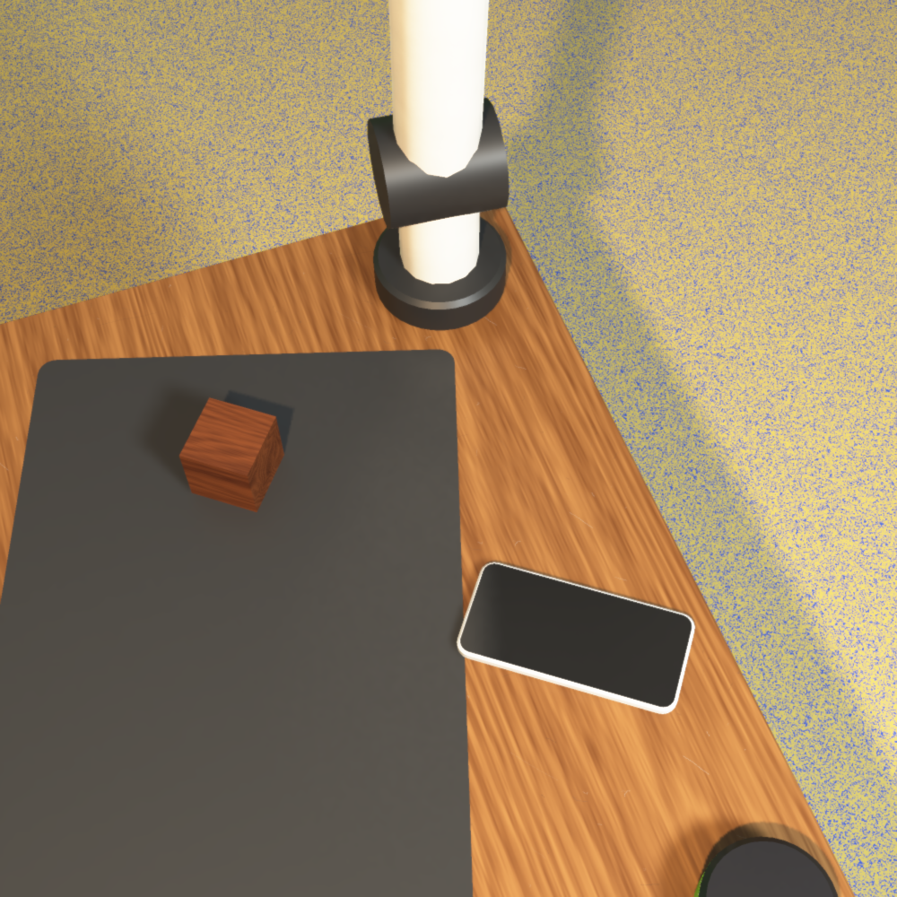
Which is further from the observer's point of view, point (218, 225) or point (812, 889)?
point (218, 225)

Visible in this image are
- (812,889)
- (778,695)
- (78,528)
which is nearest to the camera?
(812,889)

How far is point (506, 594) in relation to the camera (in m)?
0.956

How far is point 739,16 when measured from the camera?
2.479 meters

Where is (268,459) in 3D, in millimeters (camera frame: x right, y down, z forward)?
(-131, 8, 995)

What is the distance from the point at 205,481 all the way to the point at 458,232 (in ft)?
0.866

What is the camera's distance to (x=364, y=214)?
223.9 cm

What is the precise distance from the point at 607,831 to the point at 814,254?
150.0cm

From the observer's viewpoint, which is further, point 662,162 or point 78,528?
point 662,162

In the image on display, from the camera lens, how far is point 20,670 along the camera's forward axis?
0.939m

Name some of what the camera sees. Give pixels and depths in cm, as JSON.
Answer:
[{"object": "phone", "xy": [577, 637], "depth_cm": 93.9}]

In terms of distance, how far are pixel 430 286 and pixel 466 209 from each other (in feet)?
0.309

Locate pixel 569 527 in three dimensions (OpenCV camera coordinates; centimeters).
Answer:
(8.8, 5.8, 99.4)

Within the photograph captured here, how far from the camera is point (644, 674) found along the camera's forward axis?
0.924 meters

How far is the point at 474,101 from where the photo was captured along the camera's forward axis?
91.2cm

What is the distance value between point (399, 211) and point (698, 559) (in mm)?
1050

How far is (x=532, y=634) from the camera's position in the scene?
94.0cm

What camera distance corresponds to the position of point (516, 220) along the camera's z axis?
87.74 inches
